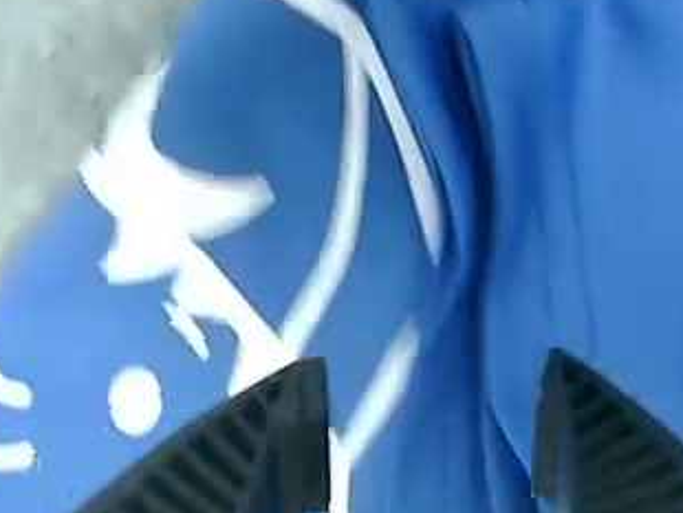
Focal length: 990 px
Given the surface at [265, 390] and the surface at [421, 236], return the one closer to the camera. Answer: the surface at [265, 390]
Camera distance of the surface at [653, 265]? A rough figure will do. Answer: approx. 168mm
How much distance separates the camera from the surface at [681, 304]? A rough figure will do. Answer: approx. 168mm
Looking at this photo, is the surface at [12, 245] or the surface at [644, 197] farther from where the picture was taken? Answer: the surface at [12, 245]
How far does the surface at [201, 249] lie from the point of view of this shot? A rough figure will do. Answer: approx. 185mm
